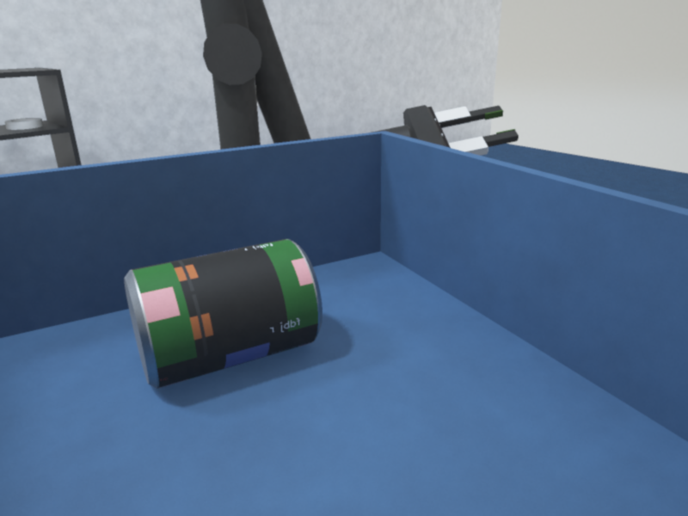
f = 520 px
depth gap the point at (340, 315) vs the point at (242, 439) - 12.4 cm.
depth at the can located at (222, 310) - 30.3 cm.
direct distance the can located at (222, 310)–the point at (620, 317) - 22.7 cm.
